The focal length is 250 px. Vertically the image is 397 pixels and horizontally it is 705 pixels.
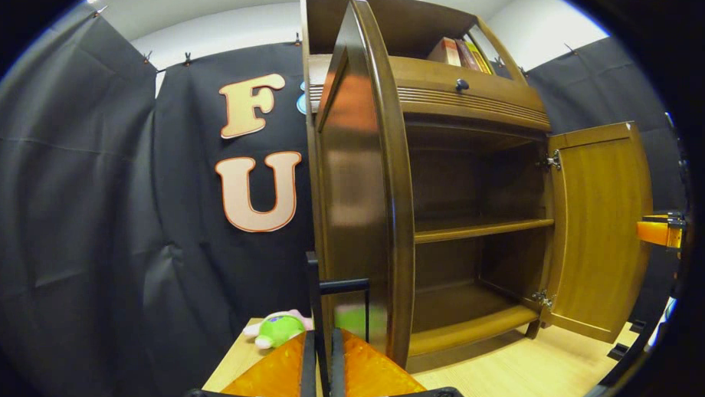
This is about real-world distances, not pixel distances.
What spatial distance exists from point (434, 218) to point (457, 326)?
1.225 ft

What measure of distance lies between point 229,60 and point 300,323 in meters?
1.30

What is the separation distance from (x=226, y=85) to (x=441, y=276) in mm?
1219

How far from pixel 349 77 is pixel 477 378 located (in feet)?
2.04

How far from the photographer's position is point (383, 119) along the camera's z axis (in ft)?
0.45

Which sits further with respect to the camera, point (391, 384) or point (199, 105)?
point (199, 105)

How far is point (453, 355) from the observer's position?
17.67 inches

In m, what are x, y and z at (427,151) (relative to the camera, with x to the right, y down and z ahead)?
(0.237, -0.169, 0.730)

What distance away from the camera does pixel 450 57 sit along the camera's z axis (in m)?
0.59

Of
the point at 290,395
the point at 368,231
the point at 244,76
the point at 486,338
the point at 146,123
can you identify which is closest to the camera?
the point at 290,395

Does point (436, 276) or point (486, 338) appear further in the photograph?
point (436, 276)

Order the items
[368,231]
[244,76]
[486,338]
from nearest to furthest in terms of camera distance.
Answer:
[368,231], [486,338], [244,76]

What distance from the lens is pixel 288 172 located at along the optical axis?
0.88m

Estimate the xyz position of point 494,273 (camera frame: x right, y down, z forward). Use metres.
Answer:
(0.478, 0.262, 0.676)

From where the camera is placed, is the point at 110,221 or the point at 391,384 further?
the point at 110,221

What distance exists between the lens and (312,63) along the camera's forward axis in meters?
0.38

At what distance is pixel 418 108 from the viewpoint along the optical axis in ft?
1.26

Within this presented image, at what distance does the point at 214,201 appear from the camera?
2.777 ft

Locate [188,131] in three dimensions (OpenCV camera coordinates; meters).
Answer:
(-0.673, -0.343, 0.829)

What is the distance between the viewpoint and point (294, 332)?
22.54 inches

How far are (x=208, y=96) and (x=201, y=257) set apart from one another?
0.80 m

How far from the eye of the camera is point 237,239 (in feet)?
2.80

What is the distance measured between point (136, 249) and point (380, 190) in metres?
0.87
